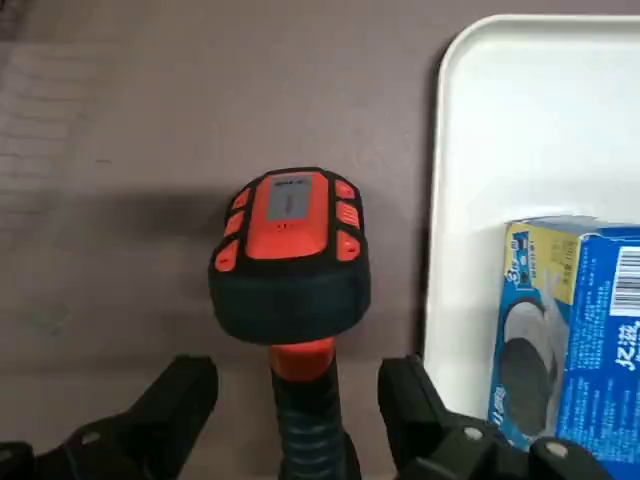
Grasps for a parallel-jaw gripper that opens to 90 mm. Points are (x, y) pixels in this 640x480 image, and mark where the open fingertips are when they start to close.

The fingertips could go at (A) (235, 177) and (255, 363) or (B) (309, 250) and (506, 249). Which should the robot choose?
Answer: A

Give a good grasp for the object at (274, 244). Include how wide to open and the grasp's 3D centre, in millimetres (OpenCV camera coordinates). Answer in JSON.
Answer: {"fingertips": [[198, 269], [385, 246]], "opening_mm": 80, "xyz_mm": [-14, 6, 164]}

